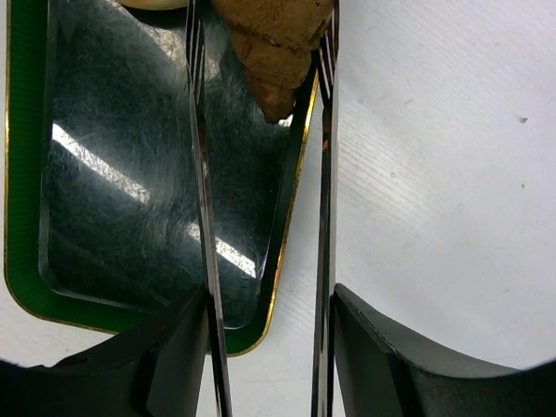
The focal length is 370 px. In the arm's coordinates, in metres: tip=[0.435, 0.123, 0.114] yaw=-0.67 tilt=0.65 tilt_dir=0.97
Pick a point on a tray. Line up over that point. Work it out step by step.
Tray: pixel (103, 237)
Going straight down, the gripper lands at: (277, 227)
Gap right in the image: about -0.122 m
Gap up in the image: about -0.011 m
Image right, in the arm's axes = (cos(yaw), sin(yaw)) = (cos(-0.67), sin(-0.67)) = (0.784, -0.621)
Image up, in the arm's axes = (-sin(yaw), cos(yaw)) = (0.621, 0.784)
Move = gap right * image right + gap up * image up = -0.122 * (0.784, -0.621) + (-0.011) * (0.621, 0.784) = (-0.102, 0.067) m
Goal = tip + move = (0.435, 0.123) + (-0.102, 0.067) = (0.333, 0.190) m
Length of the move = sqrt((-0.102)^2 + 0.067^2) = 0.122 m
Lined up already (within 0.02 m)? 0.122 >= 0.02, so no
